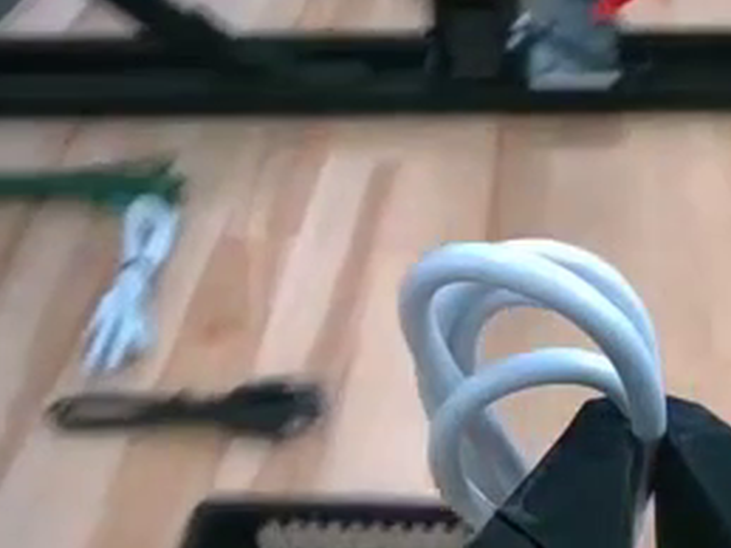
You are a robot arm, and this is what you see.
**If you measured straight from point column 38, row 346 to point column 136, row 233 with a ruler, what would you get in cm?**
7.0

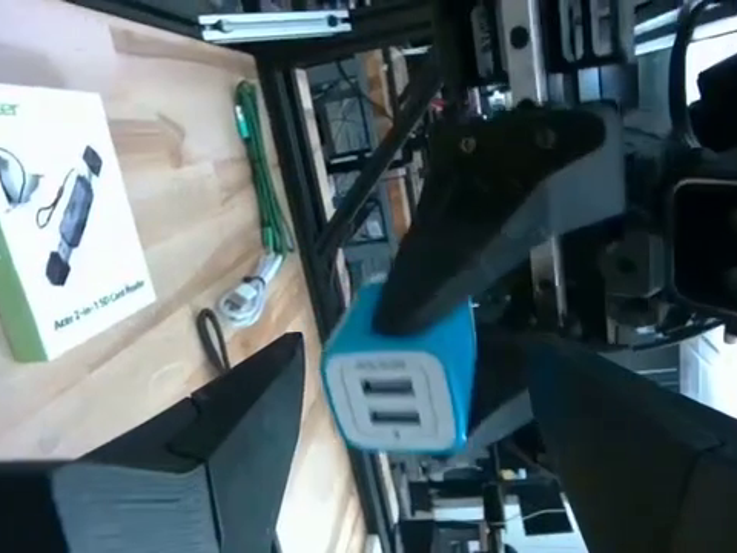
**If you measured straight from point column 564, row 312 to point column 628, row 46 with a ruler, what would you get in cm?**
8.6

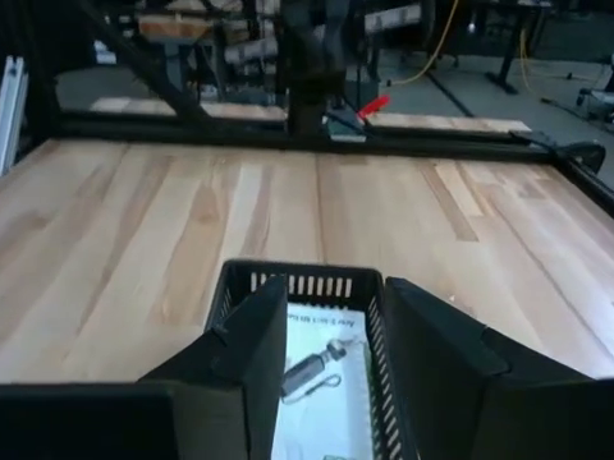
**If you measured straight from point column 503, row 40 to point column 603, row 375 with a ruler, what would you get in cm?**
431.1

